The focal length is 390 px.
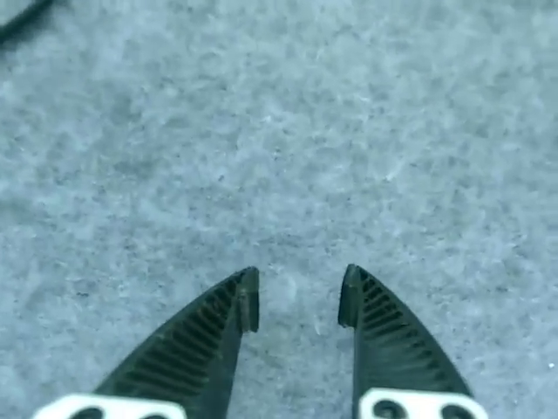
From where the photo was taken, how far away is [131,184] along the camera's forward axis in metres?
0.124

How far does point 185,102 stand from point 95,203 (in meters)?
0.043

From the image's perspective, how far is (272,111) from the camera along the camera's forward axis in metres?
0.122

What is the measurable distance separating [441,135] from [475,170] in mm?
16

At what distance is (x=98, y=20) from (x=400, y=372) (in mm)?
126

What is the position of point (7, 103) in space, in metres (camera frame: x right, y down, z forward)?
(-0.086, -0.032, 0.120)

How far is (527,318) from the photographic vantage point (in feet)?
0.439

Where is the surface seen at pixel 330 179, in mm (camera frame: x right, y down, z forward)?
(13, -10, 125)

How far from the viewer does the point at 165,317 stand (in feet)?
0.425

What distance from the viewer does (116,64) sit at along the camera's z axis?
0.119 meters

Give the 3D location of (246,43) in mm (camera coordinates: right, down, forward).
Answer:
(-13, -51, 120)

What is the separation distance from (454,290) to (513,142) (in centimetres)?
5.1

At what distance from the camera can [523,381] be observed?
136 mm

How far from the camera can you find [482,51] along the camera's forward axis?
12.3 cm

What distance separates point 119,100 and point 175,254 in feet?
0.165

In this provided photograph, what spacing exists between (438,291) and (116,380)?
10.0 cm

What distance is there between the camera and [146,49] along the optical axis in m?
0.119

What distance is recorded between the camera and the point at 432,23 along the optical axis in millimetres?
121
